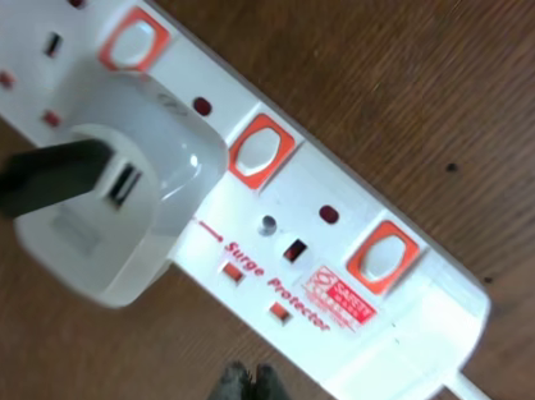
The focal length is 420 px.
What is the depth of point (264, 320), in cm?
15.2
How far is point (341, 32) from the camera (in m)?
0.144
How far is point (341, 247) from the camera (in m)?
0.137
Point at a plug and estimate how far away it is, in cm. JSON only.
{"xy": [100, 237], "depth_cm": 11.9}
